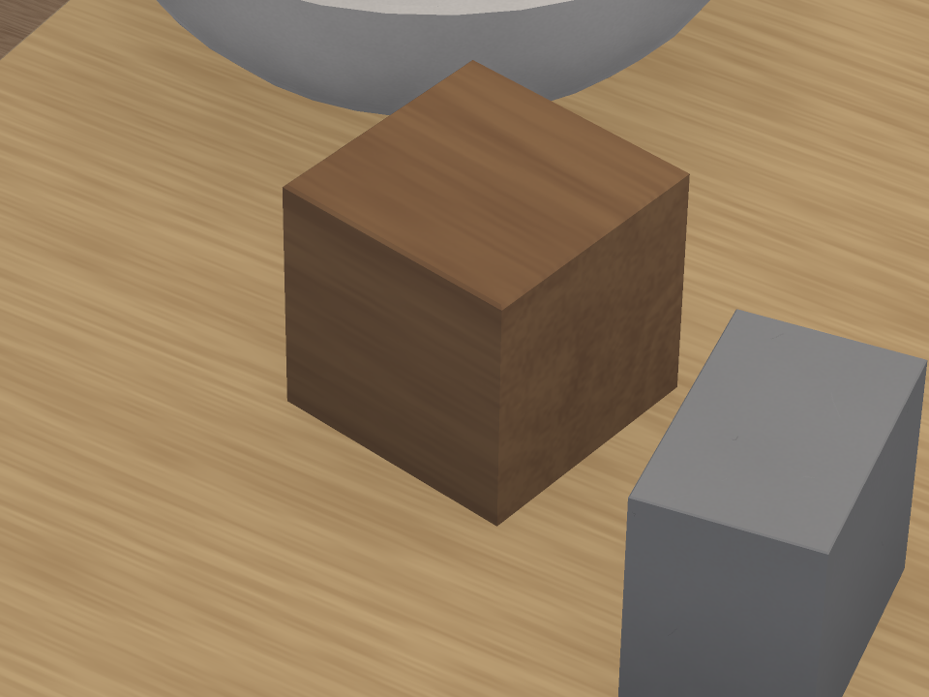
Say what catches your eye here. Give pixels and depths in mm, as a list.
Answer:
- block (771, 517): 700 mm

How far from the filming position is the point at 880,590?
0.748m

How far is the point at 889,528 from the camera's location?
74.1 cm

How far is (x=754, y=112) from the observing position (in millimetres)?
875

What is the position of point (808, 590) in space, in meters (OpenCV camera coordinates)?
(0.059, 0.042, 0.700)

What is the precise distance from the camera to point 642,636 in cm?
72.3

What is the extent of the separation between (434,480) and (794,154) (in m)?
0.132

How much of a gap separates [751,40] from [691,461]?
0.206 meters

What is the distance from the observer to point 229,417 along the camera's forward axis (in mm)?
797

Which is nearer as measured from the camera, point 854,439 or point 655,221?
point 854,439

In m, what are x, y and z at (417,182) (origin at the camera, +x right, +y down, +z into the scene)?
(-0.009, -0.031, 0.766)

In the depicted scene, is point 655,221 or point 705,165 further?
point 705,165

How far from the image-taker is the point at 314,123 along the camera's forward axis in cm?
87.1

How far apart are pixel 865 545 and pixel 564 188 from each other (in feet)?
0.308

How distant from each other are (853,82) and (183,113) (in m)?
0.146

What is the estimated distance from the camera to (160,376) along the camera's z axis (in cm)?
80.7

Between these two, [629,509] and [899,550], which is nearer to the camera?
[629,509]

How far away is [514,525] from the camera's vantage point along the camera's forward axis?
775 mm
